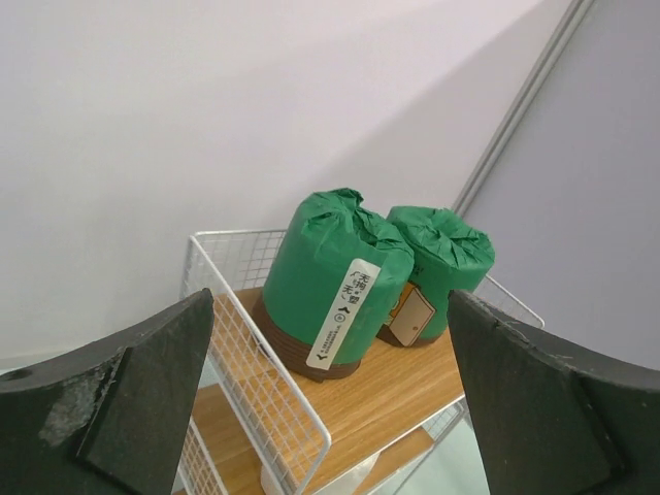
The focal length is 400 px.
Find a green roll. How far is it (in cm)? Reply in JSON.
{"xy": [317, 286], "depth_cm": 29.0}
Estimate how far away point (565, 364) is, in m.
0.079
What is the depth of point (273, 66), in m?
0.578
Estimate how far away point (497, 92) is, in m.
0.829
